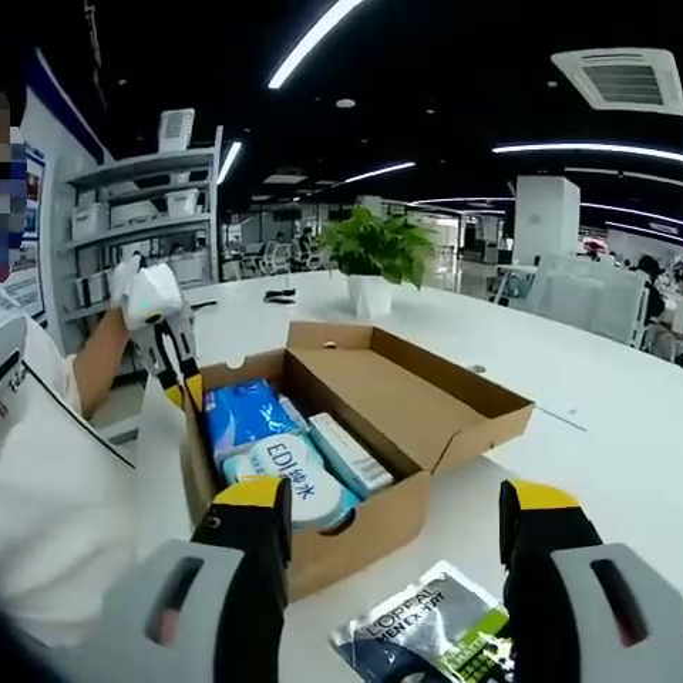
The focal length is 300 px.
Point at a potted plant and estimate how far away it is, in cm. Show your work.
Pixel: (382, 252)
Opposite edges: (344, 274), (429, 231)
Apparent size = √((429 − 344)² + (274 − 231)²) = 95 px
Real size ≈ 28.3 cm
Distance = focal length × real size / apparent size = 300 × 28.3 / 95 = 89.4 cm
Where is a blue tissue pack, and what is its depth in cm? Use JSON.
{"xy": [245, 413], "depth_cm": 31.2}
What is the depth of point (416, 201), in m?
5.04
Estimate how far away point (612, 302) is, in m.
0.83
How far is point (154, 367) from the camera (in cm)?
28.8
